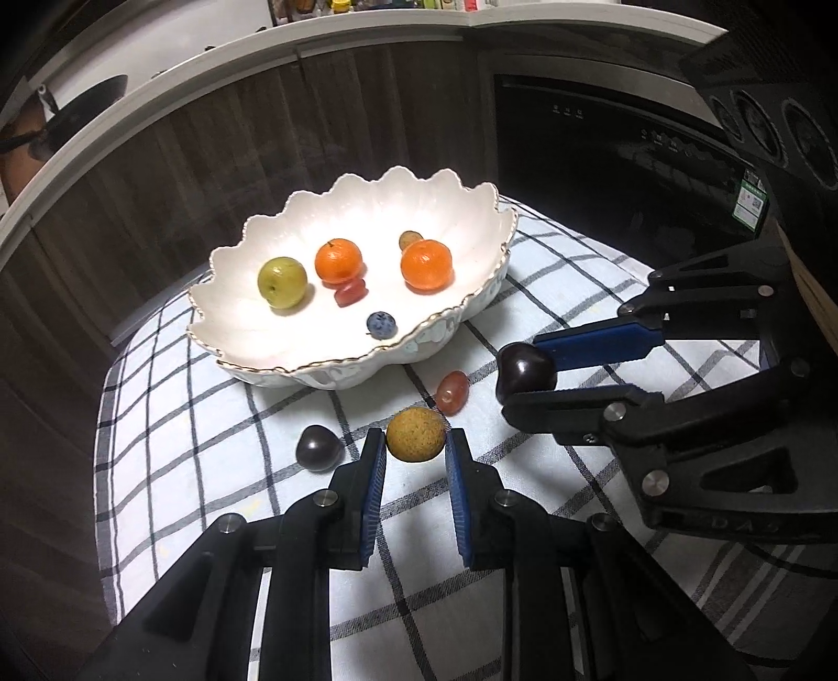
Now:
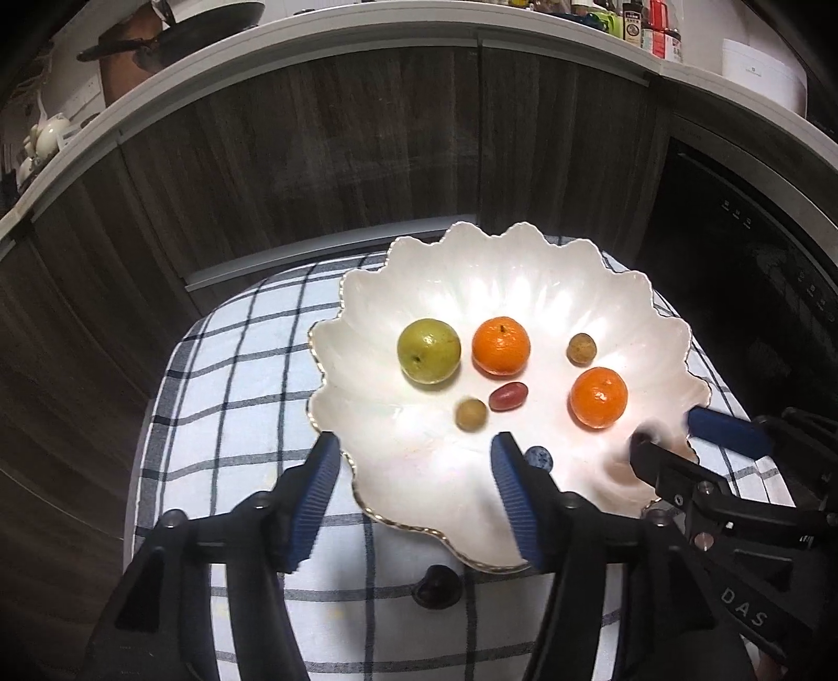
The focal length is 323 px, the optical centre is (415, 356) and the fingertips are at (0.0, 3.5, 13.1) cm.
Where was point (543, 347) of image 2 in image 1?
[381, 254]
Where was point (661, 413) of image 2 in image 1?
[488, 254]
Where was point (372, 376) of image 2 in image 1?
[244, 316]
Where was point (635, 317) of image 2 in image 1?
[451, 202]
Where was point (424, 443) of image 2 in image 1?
[287, 345]
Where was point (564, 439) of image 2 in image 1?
[406, 305]
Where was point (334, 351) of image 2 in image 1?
[211, 305]
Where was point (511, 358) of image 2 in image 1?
[345, 265]
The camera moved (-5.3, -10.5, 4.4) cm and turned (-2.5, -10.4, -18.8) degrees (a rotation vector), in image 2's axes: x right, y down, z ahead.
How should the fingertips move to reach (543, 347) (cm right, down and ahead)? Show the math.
In image 1: (381, 254)
Lens distortion: small
With the camera's turn undone = (381, 254) rotated by (2.5, 10.4, 18.8) degrees = (477, 242)
Shift in y = 242 - 347 = -105 px
Pixels from centre = 242 - 356 = -114 px
Depth = (focal length * move down - pixels from centre * move ahead) / shift = (323 * (-10.5) - (-114) * 4.4) / (-105) = (-3391.5 - (-501.6)) / (-105) = -2889.9 / (-105) = 27.5 cm
Right of the camera ~ 11.5 cm
Down from the camera ~ -0.8 cm
From the fingertips = (right, down, depth) - fingertips = (11.5, -0.8, 27.5) - (0.0, 3.5, 13.1) = (11.5, -4.3, 14.4) cm
Between the fingers? no
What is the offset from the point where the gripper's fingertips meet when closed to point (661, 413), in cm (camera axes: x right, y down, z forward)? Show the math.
In image 1: (488, 254)
Lens distortion: too large to triangulate
Depth ~ 18.5 cm
Right of the camera ~ 18.2 cm
Down from the camera ~ 4.2 cm
From the fingertips = (right, down, depth) - fingertips = (18.2, 4.2, 18.5) - (0.0, 3.5, 13.1) = (18.2, 0.7, 5.4) cm
Between the fingers? no
